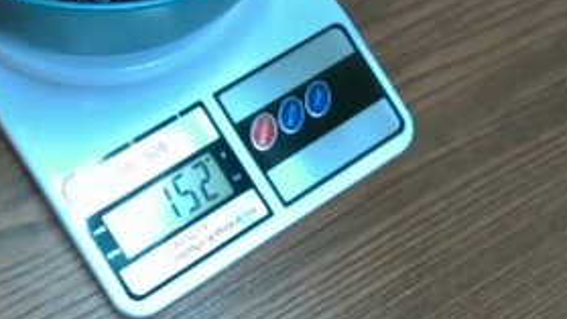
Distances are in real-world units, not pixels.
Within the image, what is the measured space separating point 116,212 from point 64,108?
47 millimetres

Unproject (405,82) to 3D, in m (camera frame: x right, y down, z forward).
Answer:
(0.055, -0.035, 0.327)

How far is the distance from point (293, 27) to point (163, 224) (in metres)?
0.104

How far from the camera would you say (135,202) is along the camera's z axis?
25.5 centimetres

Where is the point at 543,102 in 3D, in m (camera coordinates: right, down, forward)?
(0.122, -0.025, 0.343)

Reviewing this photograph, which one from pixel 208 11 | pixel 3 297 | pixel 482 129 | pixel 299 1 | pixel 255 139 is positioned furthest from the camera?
pixel 482 129

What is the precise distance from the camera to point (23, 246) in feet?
0.838

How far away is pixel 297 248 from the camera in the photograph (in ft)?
0.936

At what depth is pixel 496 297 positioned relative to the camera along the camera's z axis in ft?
0.989

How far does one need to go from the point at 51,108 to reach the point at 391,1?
0.174m

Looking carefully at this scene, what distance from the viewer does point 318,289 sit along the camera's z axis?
282 mm

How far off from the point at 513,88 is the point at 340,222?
113 mm

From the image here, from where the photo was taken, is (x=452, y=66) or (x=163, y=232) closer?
(x=163, y=232)

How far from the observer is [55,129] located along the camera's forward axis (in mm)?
254

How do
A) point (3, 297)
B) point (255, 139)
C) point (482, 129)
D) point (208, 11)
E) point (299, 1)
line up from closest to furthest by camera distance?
point (208, 11) < point (3, 297) < point (255, 139) < point (299, 1) < point (482, 129)

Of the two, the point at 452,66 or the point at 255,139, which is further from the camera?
the point at 452,66

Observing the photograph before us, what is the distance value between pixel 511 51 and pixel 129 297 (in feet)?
0.728

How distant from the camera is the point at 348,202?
0.299 m

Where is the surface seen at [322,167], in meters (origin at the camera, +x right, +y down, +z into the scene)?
(0.015, 0.004, 0.284)

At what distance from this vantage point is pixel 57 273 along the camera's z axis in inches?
10.06

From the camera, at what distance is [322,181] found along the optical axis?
0.928 ft

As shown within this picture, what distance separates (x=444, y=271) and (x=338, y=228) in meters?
0.050
